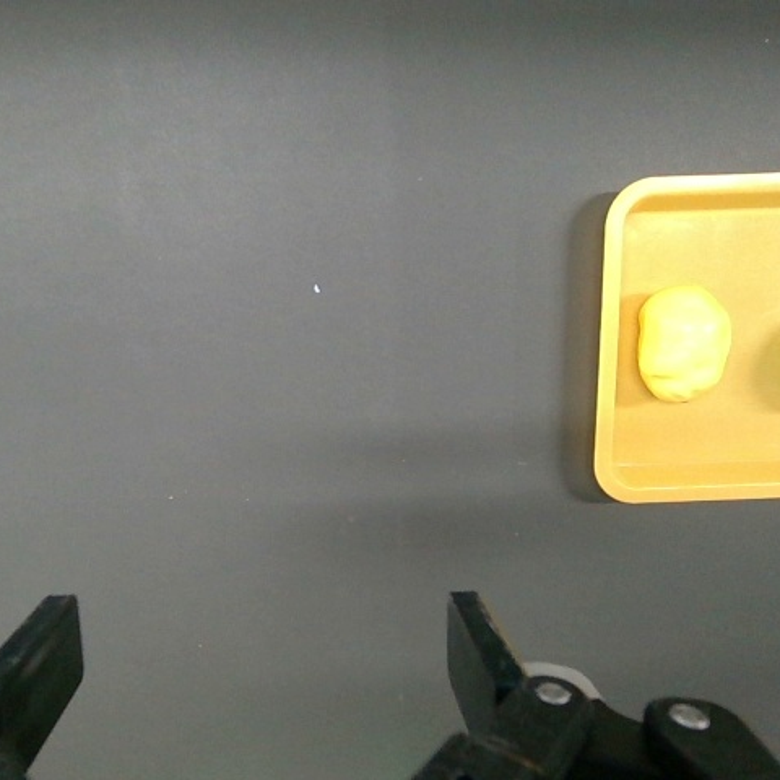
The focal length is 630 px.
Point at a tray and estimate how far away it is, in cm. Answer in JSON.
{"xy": [740, 236], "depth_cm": 50.9}
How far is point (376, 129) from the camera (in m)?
0.496
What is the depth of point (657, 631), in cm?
57.3
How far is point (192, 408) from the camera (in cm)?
53.5
